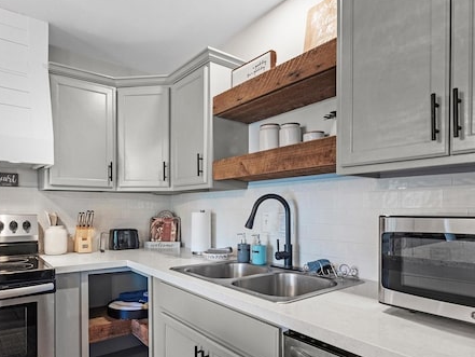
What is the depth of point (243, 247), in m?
2.094
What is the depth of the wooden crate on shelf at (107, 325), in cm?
225.2
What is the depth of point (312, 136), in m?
1.656
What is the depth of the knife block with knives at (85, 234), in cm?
255.3
